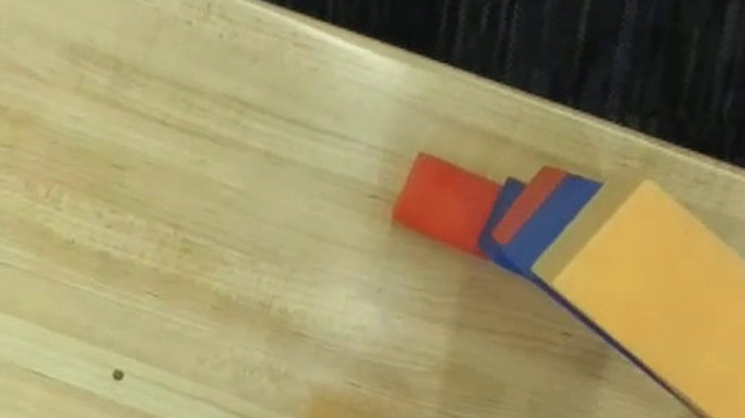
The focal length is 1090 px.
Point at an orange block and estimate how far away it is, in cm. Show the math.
Pixel: (639, 266)
Opposite edges: (648, 369), (743, 258)
Apparent span = √((743 - 648)² + (369 - 258)²) = 146 px
Actual span ≈ 3.7 cm
Distance from the camera = focal length × actual span / apparent span = 1090 × 3.7 / 146 = 27.6 cm
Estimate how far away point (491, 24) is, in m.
1.51
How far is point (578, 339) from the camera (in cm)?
60.7
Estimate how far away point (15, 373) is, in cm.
64.3
